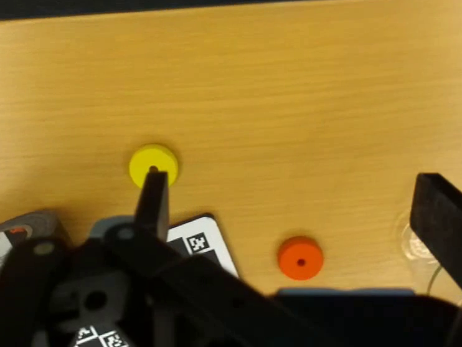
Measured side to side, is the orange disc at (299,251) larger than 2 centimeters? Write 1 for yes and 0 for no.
1
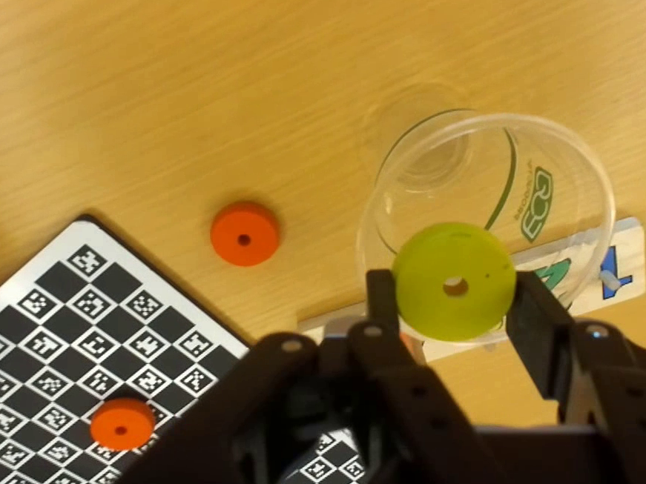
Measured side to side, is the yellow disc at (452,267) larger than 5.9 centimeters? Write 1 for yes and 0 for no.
0
